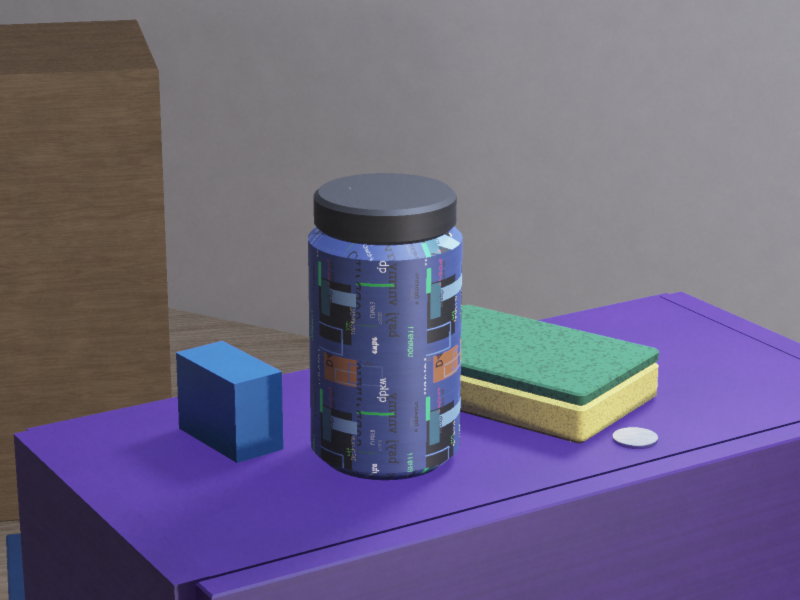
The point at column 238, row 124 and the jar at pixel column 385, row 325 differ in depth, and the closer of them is the jar at pixel column 385, row 325.
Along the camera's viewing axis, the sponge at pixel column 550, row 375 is 865 mm out.
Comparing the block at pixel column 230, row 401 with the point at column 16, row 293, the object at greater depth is the point at column 16, row 293.
